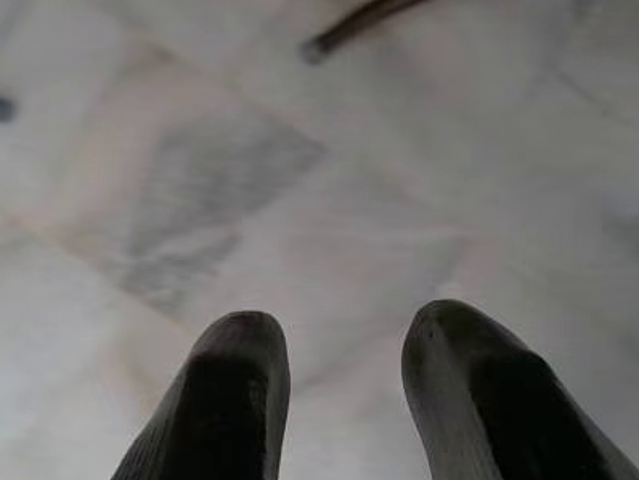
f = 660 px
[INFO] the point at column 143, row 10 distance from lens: 80.4cm
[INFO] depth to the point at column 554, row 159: 78.2cm
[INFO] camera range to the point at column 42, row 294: 73.7cm
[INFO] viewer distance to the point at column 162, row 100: 77.8cm
